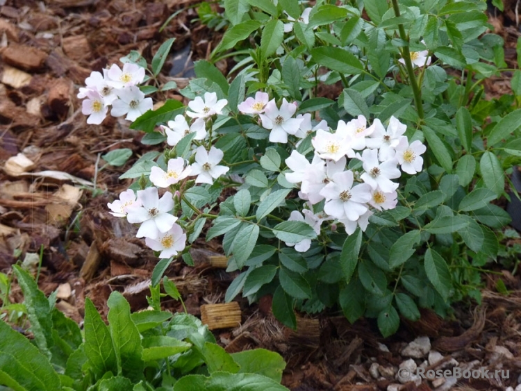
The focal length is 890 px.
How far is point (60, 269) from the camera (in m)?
1.12
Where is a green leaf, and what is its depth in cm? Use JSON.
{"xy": [36, 310], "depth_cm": 89.7}
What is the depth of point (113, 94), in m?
0.95
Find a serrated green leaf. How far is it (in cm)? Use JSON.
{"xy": [125, 337], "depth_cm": 83.1}
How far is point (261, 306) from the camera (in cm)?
101.4
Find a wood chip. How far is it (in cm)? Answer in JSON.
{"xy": [221, 315], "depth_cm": 100.5}
